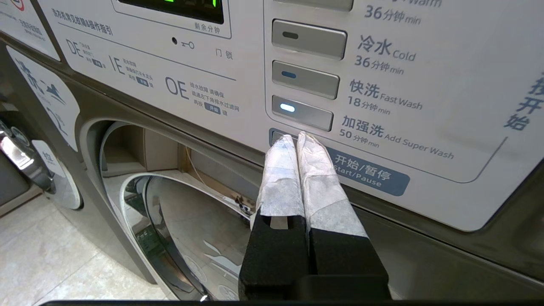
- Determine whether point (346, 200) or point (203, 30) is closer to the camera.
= point (346, 200)
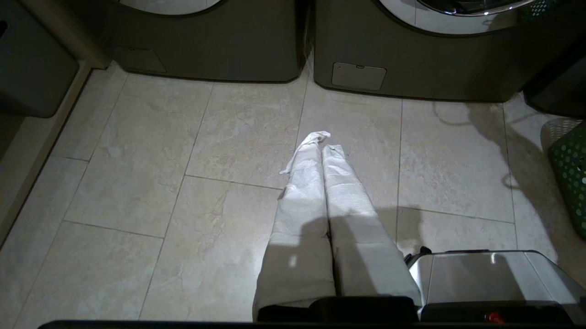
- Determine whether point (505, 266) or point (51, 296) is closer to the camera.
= point (505, 266)
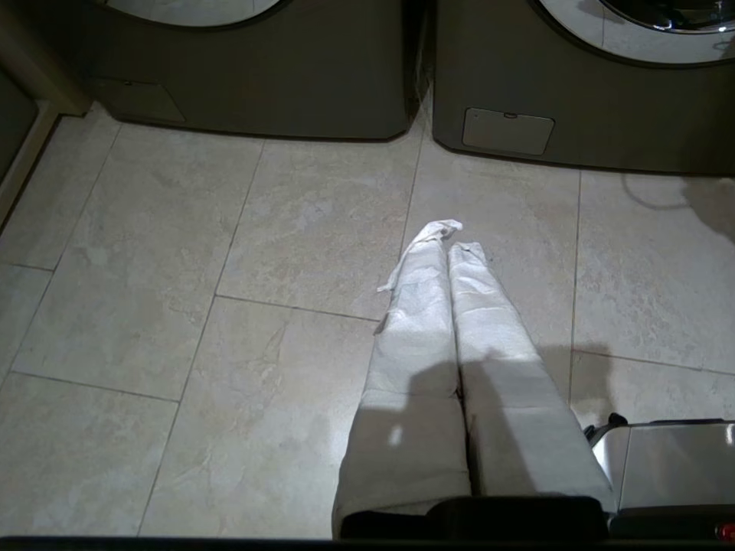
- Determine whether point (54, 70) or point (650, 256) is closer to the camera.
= point (650, 256)
